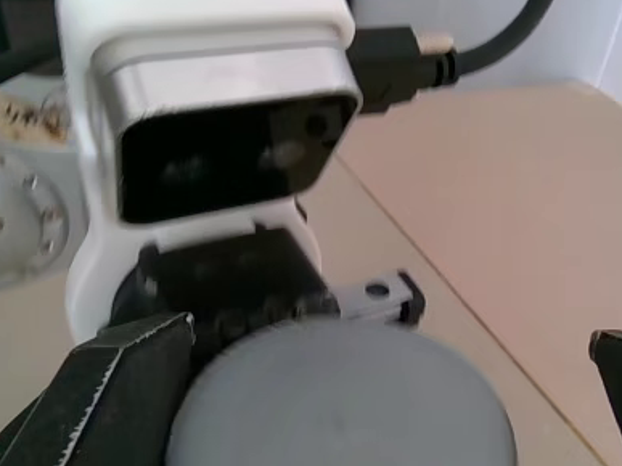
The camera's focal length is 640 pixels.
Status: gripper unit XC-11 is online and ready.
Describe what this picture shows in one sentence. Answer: A close-up view shows a white device with a glossy black panel and a black cable plugged in beside it, with a rounded grey object in front and a pale tabletop behind.
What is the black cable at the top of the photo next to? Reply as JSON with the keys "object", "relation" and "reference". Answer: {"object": "black cable", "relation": "next to", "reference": "white device with a glossy black panel"}
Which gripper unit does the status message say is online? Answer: Unit XC-11
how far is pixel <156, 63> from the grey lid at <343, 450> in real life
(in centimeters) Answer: 6.3 cm
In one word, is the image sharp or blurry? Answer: Blurry
